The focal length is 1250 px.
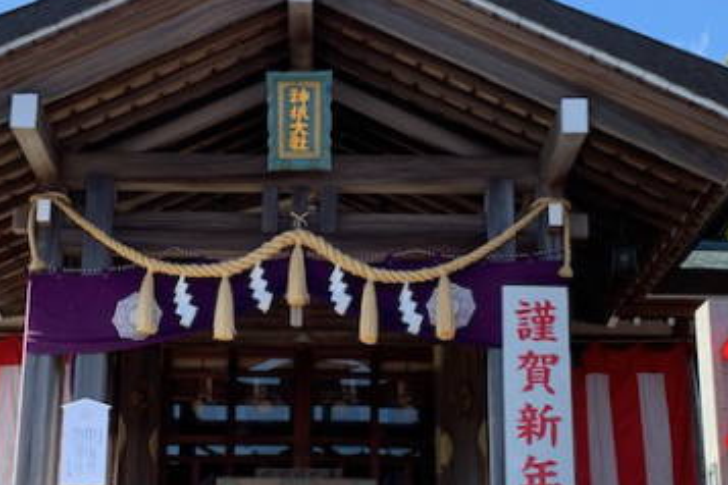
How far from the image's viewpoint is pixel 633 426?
1226cm

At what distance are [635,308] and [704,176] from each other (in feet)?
10.8

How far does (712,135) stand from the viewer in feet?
27.4

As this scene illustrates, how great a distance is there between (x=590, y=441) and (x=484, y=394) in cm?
160

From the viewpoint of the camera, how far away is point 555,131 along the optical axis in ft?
28.6

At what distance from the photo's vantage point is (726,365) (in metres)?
6.43

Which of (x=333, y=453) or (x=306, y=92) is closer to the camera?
(x=306, y=92)

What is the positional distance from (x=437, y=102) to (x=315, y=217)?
4.19 ft

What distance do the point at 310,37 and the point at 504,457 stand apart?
3318 millimetres

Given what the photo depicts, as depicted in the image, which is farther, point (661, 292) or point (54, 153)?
point (661, 292)

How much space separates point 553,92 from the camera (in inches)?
341

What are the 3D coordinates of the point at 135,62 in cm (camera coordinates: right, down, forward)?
(-159, -126, 869)

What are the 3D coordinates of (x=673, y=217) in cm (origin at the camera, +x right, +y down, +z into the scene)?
(228, -19, 935)

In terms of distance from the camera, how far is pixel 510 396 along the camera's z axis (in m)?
8.57

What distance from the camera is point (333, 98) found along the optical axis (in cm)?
981

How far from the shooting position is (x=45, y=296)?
29.0 feet

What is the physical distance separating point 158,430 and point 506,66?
5149mm

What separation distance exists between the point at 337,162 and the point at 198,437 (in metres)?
3.78

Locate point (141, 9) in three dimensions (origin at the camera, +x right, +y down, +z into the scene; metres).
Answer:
(-1.54, -1.61, 8.61)

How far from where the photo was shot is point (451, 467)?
1142 centimetres

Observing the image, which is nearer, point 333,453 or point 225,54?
point 225,54
